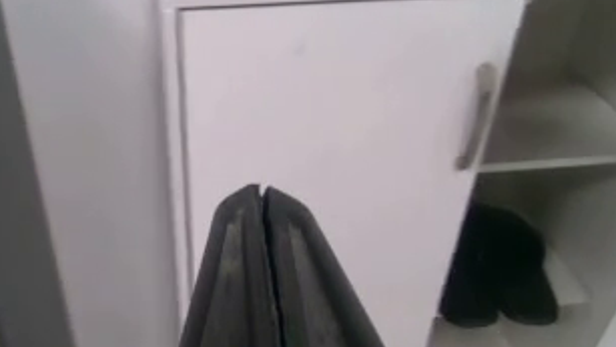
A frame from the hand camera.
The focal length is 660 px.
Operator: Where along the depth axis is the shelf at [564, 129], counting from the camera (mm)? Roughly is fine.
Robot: About 668 millimeters.
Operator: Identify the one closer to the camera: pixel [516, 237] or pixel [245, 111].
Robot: Pixel [245, 111].
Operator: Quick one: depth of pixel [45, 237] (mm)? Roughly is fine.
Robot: About 732 millimeters.
